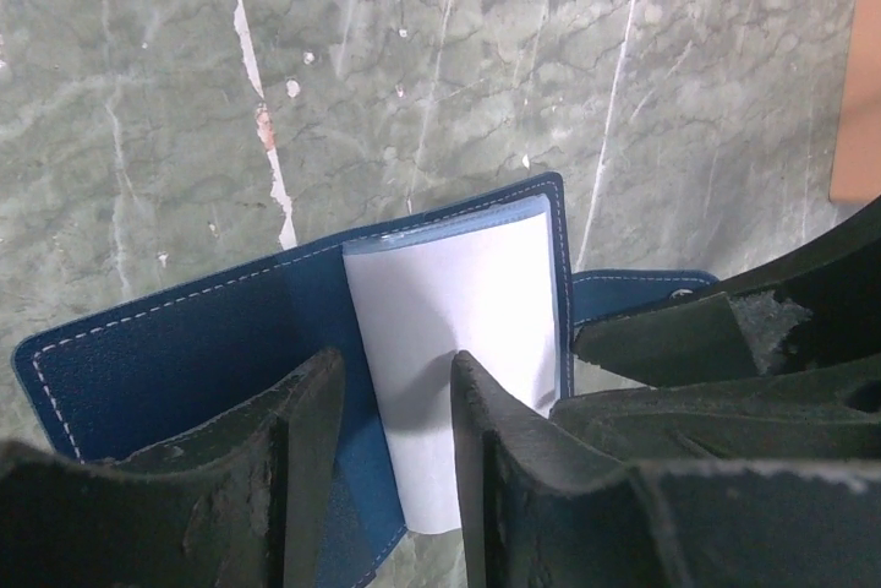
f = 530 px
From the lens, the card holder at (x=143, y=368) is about 12.6cm away.
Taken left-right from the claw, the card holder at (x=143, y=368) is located 5.9cm to the left.
